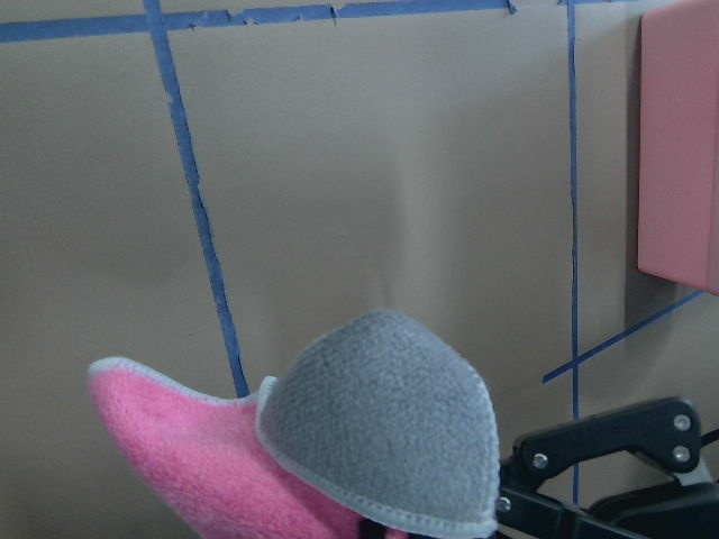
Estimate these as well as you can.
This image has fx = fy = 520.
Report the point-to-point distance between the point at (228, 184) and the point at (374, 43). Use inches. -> 6.3 inches
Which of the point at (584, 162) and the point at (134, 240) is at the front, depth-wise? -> the point at (134, 240)
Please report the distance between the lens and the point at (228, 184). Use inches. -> 14.4 inches
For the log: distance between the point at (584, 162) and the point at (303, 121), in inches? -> 13.2 inches
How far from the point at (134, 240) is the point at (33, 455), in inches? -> 5.9 inches
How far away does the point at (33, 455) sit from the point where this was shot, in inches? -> 13.1 inches
